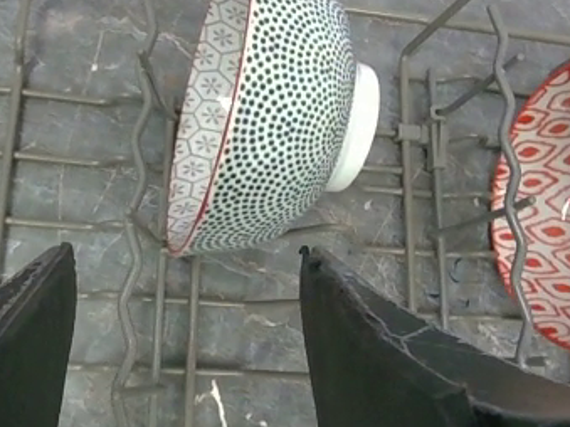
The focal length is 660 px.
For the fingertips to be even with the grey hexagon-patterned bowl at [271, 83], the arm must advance six centimetres.
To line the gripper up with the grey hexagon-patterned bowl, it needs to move two centimetres to the right.
